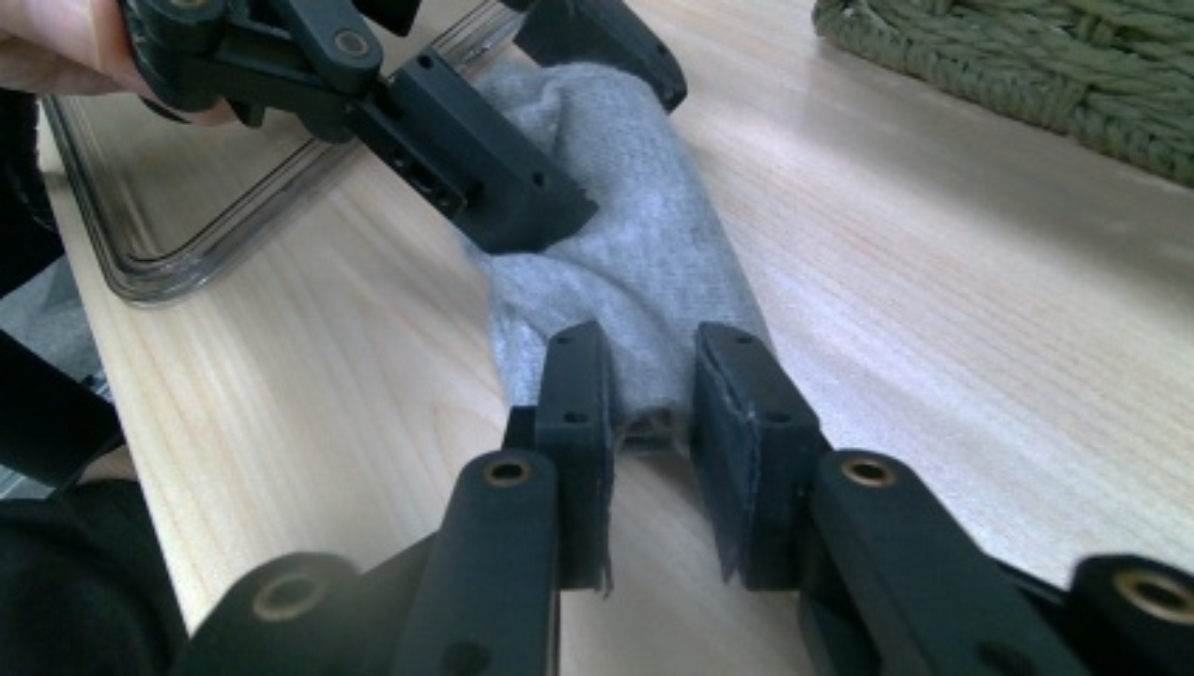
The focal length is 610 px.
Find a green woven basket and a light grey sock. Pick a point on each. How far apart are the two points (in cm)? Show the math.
Green woven basket: pixel (1077, 66), depth: about 11.0 cm
Light grey sock: pixel (643, 274), depth: about 9.7 cm
Gap across the image: about 8.9 cm
Depth gap = 11.0 - 9.7 = 1.3 cm
Total distance = sqrt(gap across the image^2 + depth gap^2) = sqrt(8.9^2 + 1.3^2) = 9.0 cm
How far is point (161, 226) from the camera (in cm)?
20.1
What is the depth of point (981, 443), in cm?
10.3
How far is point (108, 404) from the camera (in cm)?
41.9
